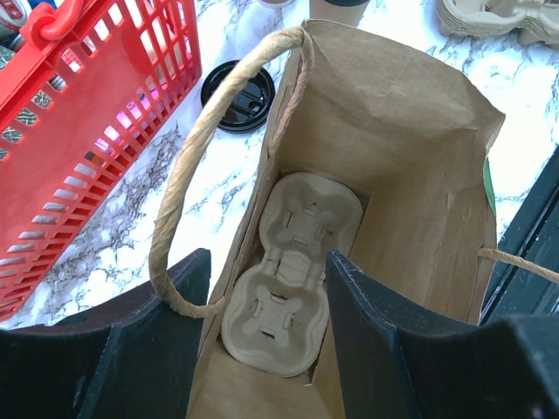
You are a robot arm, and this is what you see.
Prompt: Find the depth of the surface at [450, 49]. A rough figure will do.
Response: Estimated at 0.46m.

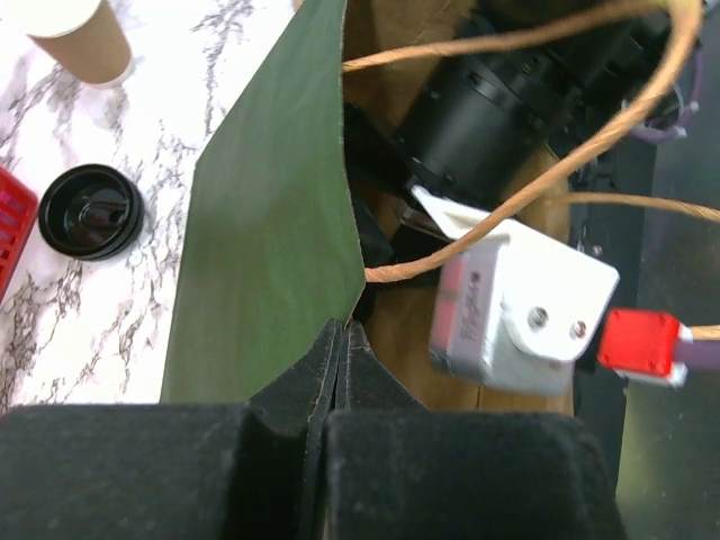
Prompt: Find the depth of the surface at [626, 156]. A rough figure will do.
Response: Estimated at 0.47m.

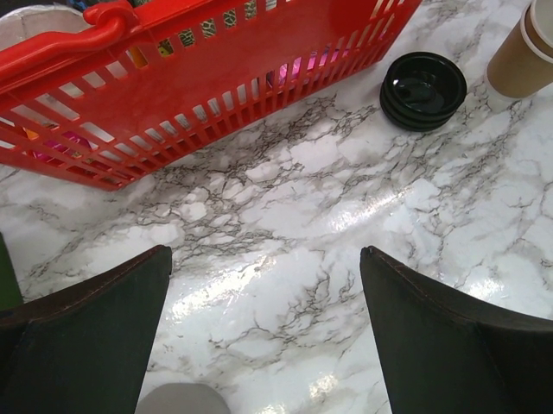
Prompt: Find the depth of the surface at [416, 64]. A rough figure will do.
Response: Estimated at 0.40m.

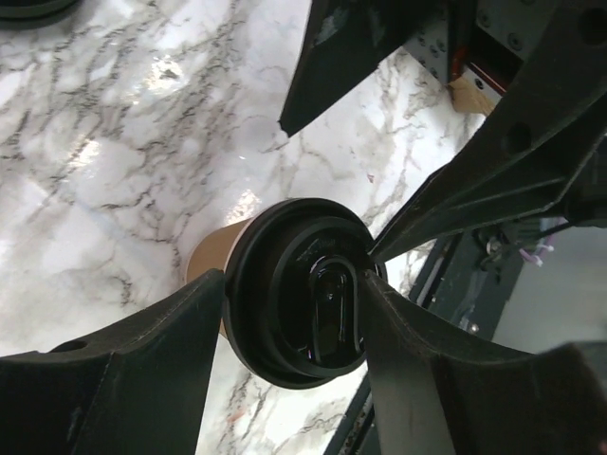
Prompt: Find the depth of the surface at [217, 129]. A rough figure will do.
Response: Estimated at 0.25m.

